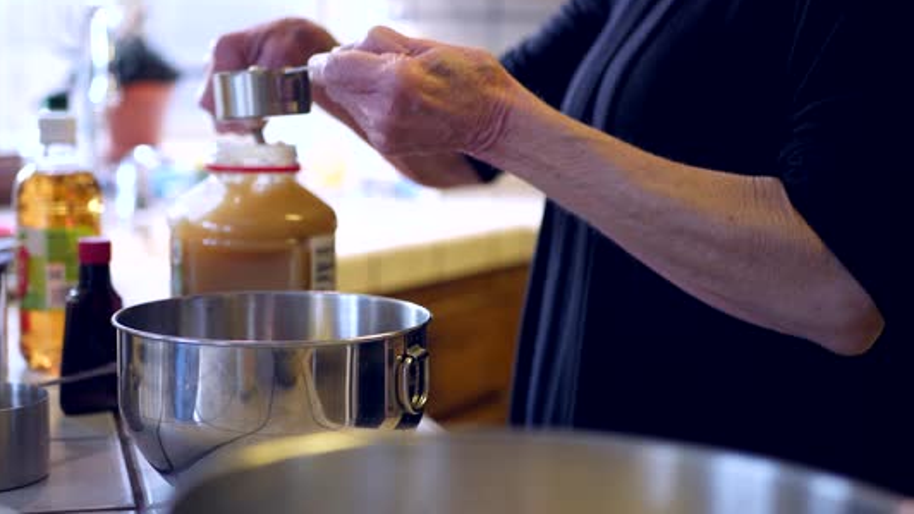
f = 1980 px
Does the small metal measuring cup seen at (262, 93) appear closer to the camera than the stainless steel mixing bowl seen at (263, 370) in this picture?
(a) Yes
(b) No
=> (b)
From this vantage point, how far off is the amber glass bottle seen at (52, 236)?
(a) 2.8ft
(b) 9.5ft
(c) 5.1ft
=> (c)
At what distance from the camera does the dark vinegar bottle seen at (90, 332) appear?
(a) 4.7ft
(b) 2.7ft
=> (a)
